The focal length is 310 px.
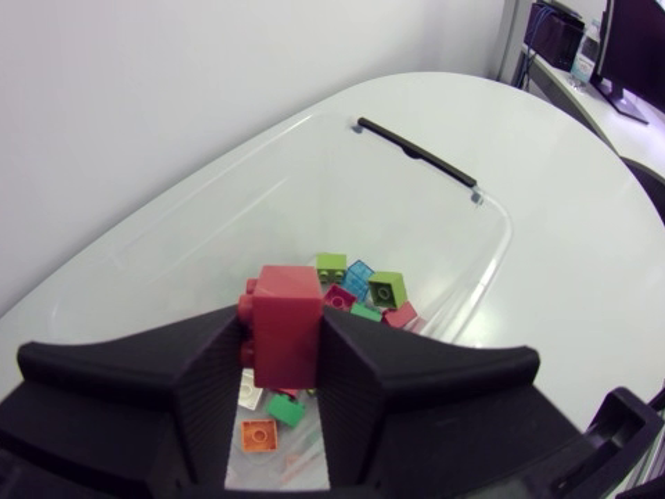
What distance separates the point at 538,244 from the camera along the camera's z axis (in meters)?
0.401

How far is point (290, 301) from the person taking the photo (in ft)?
0.291

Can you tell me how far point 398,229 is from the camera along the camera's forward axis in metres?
0.282

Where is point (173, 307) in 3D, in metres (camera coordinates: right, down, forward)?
(-0.126, 0.049, 0.227)

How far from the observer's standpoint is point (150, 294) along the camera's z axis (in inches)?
7.96

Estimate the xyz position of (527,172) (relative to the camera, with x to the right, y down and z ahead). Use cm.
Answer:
(36.2, -12.8, 48.3)

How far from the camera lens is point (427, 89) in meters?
0.615

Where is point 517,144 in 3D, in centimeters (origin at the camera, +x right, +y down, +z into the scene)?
(37.9, -19.5, 52.6)

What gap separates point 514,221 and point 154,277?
0.468 metres

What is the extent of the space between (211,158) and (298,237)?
273mm

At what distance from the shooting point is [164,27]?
273 millimetres

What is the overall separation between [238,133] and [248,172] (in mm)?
320

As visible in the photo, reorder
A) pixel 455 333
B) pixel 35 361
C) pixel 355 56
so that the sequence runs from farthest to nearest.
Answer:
pixel 355 56 > pixel 455 333 > pixel 35 361

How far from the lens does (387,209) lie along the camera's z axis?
0.903 ft

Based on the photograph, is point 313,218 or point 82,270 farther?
point 82,270

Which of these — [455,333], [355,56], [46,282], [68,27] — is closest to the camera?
[455,333]

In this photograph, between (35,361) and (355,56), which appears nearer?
(35,361)

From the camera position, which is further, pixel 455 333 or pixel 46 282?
pixel 46 282

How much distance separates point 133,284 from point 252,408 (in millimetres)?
157

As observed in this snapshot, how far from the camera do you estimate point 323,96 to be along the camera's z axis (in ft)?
1.930

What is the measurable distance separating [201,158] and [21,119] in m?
0.297

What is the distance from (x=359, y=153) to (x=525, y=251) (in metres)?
0.307

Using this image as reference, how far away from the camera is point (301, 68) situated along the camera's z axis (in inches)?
19.58
